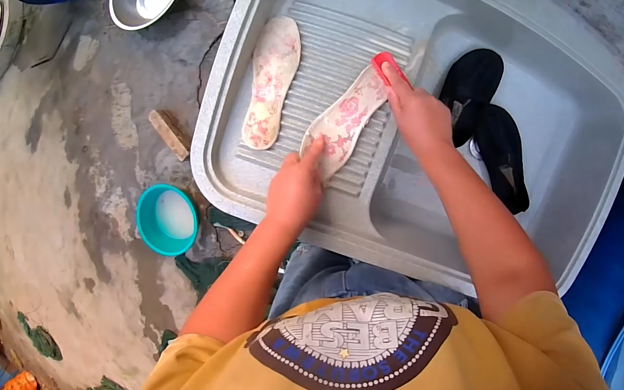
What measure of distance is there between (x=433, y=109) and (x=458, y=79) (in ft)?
0.735

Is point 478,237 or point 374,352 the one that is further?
point 478,237

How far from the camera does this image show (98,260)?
154.4cm

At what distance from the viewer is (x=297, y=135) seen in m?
0.531

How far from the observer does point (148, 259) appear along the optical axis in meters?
1.508

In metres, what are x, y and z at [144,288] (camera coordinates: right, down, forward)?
(-0.928, 0.503, 1.546)

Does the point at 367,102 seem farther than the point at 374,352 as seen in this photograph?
Yes

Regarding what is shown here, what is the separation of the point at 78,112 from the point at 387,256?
5.656 ft

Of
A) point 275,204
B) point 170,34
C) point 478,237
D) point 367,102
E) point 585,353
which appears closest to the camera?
point 585,353

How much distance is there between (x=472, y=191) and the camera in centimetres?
39.4

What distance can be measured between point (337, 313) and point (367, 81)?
0.380 metres

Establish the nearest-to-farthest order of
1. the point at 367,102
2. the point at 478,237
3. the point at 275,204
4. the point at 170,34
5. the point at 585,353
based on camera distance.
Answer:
the point at 585,353
the point at 478,237
the point at 275,204
the point at 367,102
the point at 170,34

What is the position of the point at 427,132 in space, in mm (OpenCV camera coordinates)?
(166, -91, 436)

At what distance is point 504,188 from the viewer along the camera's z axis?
0.625 m

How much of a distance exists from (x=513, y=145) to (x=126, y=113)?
63.34 inches

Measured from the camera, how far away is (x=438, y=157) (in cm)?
42.6

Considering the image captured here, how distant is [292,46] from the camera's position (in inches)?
19.71

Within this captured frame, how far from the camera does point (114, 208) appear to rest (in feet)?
4.834

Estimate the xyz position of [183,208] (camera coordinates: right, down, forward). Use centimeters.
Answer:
(-61.0, 6.0, 143.3)

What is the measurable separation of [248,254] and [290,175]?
0.129 meters

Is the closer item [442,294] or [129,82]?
[442,294]

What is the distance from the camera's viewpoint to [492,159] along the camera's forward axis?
0.631m

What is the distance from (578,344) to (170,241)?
153.9 centimetres
